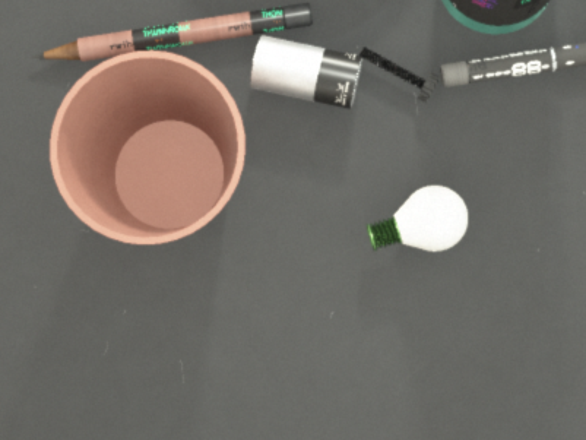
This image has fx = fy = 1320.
Using depth, how far is the point at (243, 82) from the bolt @ (402, 73) in mm? Tell me briefly. -> Estimated: 79 mm.
Checking: how far is the marker @ (183, 34) from my camera right now in mm? Tell me briefly. -> Around 650 mm.
What's the camera's distance to the bolt @ (402, 73) in mm? Tell me briefly. -> Roughly 646 mm.
